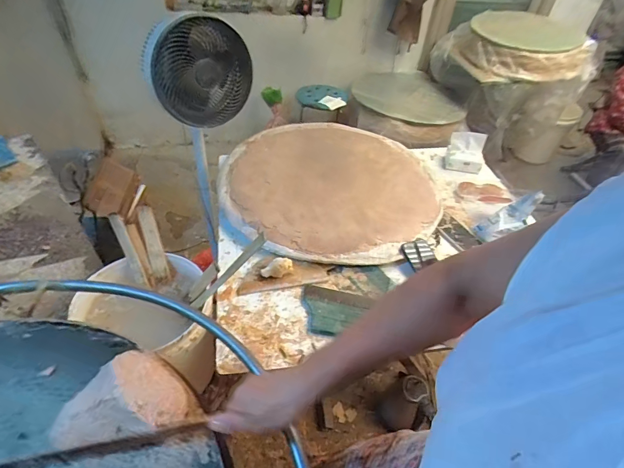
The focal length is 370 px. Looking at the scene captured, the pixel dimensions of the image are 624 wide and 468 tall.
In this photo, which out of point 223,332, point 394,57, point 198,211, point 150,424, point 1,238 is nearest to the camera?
point 150,424

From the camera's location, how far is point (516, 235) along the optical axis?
1.197ft

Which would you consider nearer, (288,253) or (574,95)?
(288,253)

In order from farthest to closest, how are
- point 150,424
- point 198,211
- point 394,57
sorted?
point 394,57 → point 198,211 → point 150,424

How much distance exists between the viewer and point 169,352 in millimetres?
745

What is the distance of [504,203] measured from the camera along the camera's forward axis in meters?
1.103

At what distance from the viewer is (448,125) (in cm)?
207.1

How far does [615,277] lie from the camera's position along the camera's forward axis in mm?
218

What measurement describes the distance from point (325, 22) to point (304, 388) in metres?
2.400

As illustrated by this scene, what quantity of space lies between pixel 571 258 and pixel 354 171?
3.036 feet

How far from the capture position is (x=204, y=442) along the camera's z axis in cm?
45.3

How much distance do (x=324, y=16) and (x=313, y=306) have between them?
210.9cm

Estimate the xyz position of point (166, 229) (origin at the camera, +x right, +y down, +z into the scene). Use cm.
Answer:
(-77.8, -2.7, 195.6)

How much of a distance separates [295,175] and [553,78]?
1.815 meters

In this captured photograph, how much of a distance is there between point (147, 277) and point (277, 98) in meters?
1.679

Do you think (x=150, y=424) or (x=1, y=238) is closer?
(x=150, y=424)

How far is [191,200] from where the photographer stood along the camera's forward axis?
6.810ft

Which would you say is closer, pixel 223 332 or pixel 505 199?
pixel 223 332

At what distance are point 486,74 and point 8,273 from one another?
2.304 metres

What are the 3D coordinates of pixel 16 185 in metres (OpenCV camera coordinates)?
(-0.633, -0.103, 0.782)

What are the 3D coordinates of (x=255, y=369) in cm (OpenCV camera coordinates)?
(-8.6, 20.6, 55.7)

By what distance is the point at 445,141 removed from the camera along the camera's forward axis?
2083 millimetres

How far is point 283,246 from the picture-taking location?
92.4 centimetres
